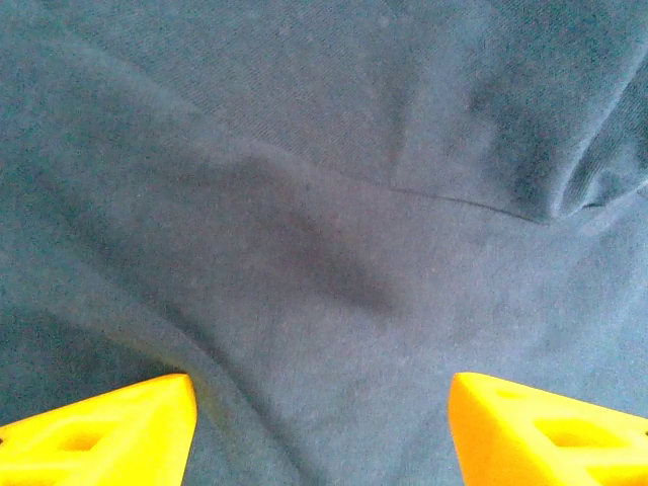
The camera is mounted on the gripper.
Relative to where the gripper currently aims, the cloth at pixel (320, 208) lies 0 centimeters to the left and 3 centimeters up.
The remaining forward travel before the fingers are even with the cloth is 3 centimeters.
